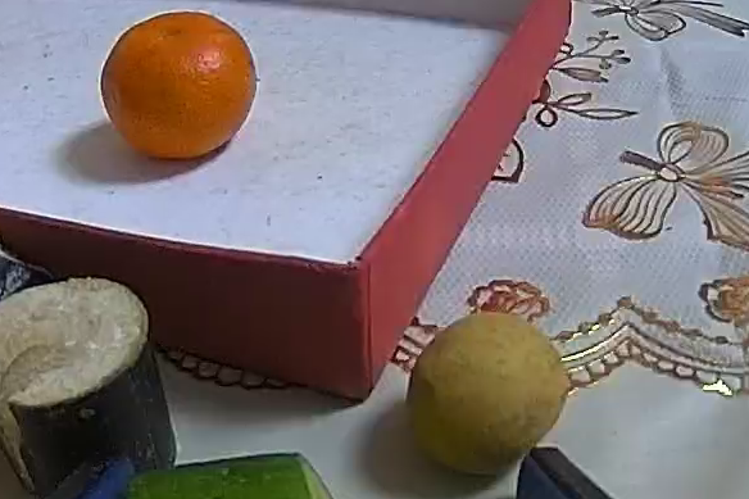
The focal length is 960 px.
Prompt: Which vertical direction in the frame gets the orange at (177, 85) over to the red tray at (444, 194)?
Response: down

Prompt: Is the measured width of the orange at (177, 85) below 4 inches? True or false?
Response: true

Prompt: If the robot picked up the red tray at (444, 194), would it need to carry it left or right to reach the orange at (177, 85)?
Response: left

